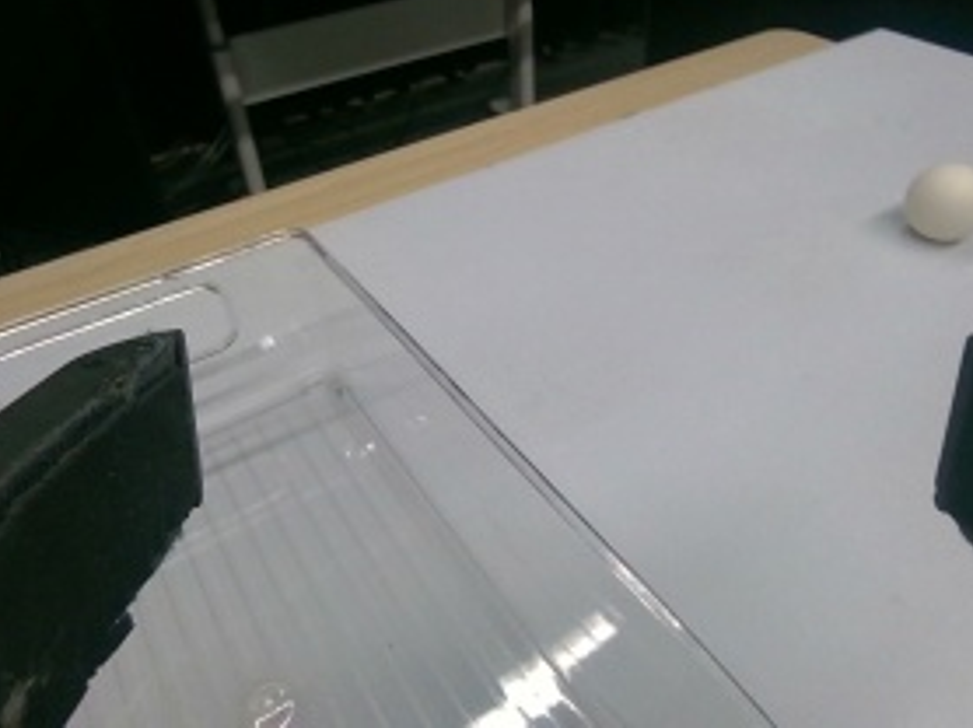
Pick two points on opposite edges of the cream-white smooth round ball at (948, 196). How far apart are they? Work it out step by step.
Physical size ~ 3.8 cm
Opposite edges: (948, 166), (948, 239)
Size in the image = 239 - 166 = 73 px
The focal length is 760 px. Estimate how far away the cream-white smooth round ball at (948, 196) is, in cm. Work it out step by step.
Distance = focal length * physical size / size in the image = 760 * 3.8 / 73 = 39.6 cm
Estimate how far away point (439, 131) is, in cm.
205.7
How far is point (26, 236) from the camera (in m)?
1.422
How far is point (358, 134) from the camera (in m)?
2.072
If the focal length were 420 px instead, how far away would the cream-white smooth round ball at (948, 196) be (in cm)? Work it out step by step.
Distance = focal length * physical size / size in the image = 420 * 3.8 / 73 = 21.9 cm
